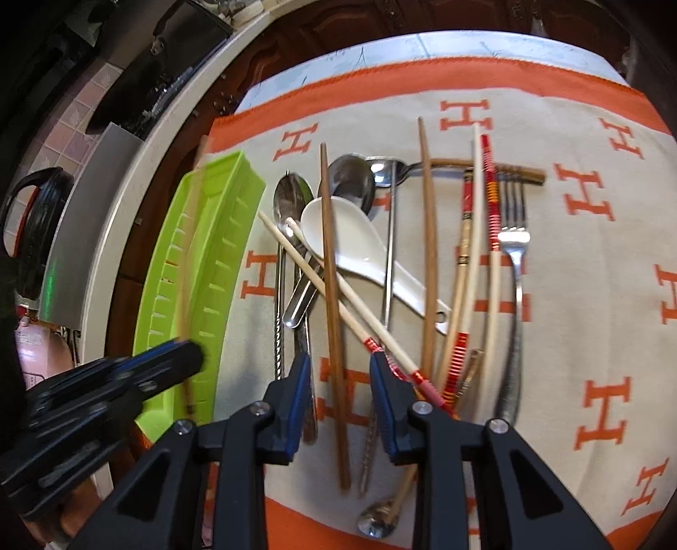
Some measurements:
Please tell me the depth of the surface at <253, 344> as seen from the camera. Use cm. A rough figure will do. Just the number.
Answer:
20
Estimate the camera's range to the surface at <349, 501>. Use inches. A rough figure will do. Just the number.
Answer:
5
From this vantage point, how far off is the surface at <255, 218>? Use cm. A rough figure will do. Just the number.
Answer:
24
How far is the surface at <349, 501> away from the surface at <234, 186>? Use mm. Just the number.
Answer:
266
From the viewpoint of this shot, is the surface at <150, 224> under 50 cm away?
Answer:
yes
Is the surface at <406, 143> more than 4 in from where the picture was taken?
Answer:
yes
